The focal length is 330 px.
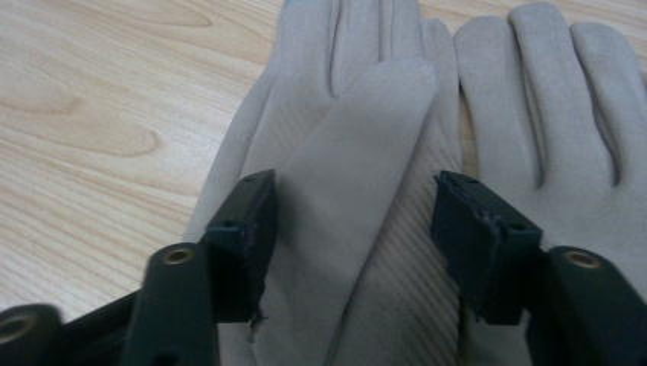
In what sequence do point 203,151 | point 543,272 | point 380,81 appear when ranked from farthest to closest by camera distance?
point 203,151, point 380,81, point 543,272

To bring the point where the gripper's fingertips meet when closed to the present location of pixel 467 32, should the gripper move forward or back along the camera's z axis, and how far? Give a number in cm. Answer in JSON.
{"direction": "forward", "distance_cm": 2.1}

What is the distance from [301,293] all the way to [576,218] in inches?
3.08

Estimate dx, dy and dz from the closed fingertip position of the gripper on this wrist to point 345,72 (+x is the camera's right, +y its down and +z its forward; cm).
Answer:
(0.0, -4.8, 1.1)

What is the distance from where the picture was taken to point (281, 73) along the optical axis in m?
0.127

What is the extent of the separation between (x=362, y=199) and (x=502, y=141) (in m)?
0.058

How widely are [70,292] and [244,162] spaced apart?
70 mm

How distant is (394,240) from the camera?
8.7 centimetres

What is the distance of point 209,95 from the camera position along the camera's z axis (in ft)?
0.445

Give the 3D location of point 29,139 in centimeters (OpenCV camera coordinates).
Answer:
(-11.5, -1.7, 12.9)

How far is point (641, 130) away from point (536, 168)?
3.3 centimetres

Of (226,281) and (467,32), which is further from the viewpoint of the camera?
(467,32)

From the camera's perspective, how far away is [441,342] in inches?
3.07

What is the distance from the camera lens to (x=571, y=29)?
0.130 metres

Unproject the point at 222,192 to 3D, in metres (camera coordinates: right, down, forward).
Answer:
(-0.030, 0.003, 0.100)

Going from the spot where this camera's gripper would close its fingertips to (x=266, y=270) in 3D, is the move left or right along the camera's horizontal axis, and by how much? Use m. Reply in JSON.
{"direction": "left", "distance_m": 0.022}

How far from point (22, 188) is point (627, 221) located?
193 mm

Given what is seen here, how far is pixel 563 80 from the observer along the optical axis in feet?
0.373

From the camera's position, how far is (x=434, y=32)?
136mm

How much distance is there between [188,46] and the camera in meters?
0.147

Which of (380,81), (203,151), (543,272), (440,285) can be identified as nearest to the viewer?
(543,272)

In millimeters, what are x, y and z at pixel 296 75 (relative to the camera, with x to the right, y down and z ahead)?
(-10, -40, 124)

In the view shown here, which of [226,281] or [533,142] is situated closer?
[226,281]

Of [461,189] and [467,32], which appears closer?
[461,189]

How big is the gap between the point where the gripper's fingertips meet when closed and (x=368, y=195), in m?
0.027

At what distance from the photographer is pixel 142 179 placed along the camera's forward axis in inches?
4.75

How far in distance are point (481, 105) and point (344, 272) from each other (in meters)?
0.080
